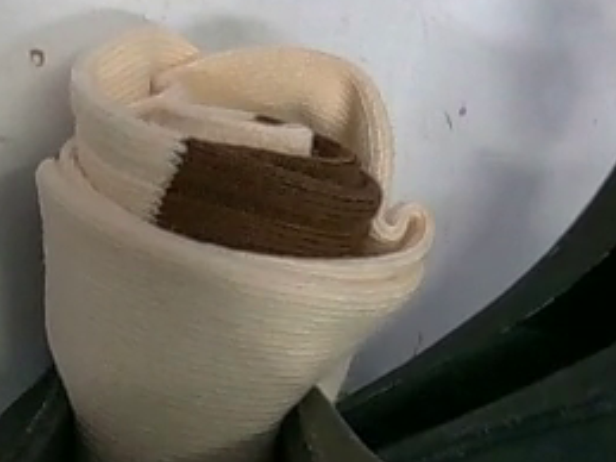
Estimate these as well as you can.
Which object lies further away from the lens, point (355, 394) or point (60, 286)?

point (355, 394)

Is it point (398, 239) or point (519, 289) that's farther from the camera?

point (519, 289)

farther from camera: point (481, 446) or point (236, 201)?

point (481, 446)

